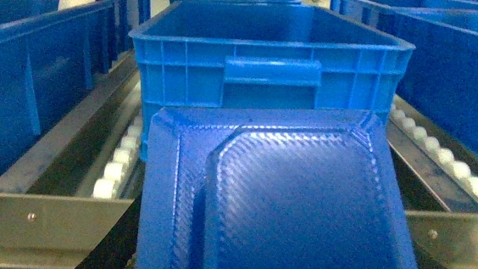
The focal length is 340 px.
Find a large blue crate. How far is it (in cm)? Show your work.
Location: (205, 53)
Endpoints: (141, 73), (412, 49)
Size in the image = sqrt((412 - 141)^2 + (73 - 49)^2) = 272 px
True size ≈ 29.7 cm
Depth = focal length * true size / size in the image = 340 * 29.7 / 272 = 37.1 cm
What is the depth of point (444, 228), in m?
0.351
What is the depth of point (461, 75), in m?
0.518
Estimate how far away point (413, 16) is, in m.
0.663
